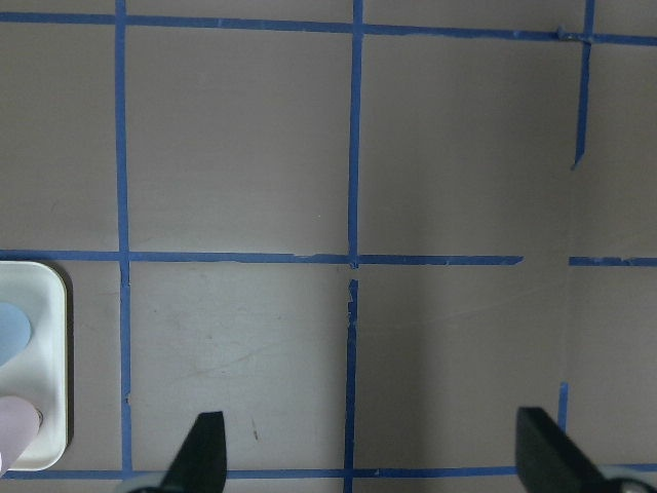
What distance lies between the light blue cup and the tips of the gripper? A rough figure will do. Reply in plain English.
Something like 45 centimetres.
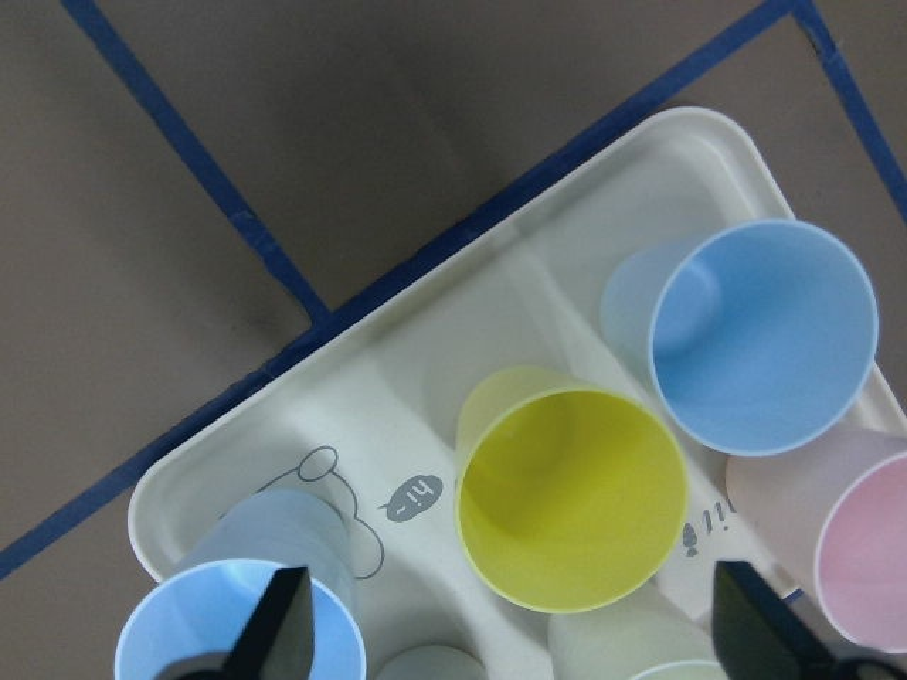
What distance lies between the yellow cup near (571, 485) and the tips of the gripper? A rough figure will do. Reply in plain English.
Something like 11 centimetres.
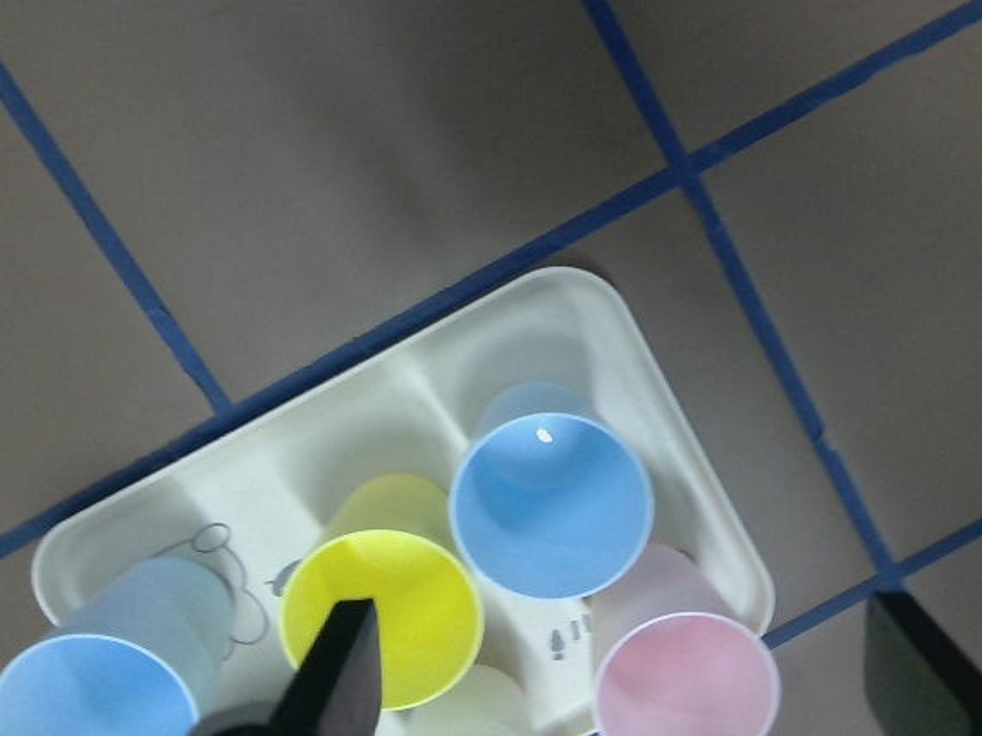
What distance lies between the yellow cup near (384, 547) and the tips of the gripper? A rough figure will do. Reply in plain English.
Something like 24 centimetres.
